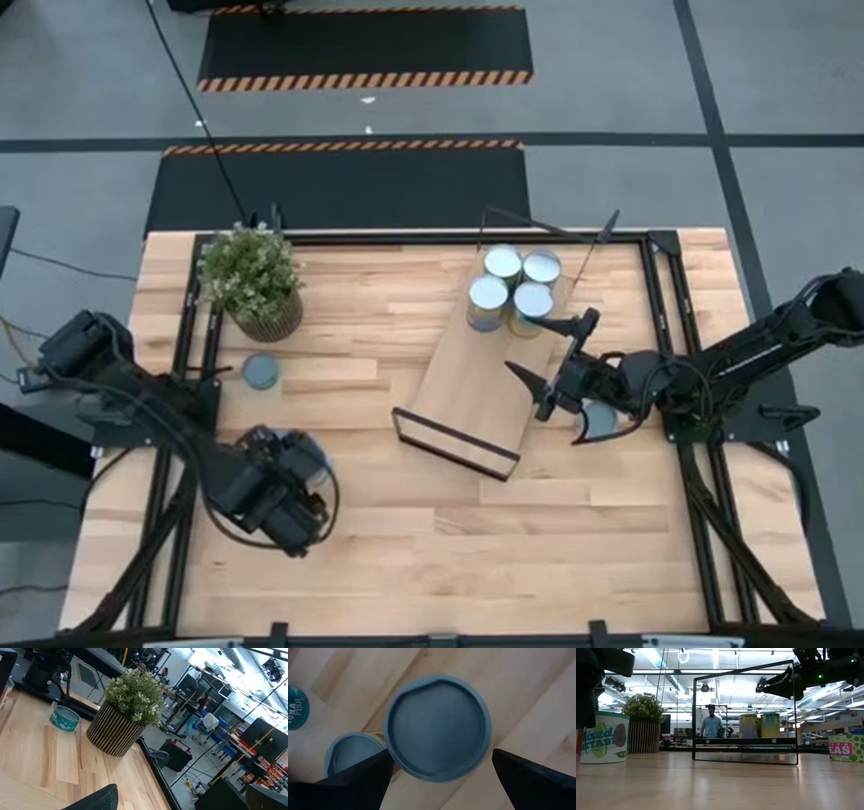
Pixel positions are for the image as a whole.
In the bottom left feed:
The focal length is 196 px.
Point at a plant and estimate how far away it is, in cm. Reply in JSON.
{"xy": [126, 711], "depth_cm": 47.9}
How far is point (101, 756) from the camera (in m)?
0.50
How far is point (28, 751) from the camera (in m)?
0.35
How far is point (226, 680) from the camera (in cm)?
440.6
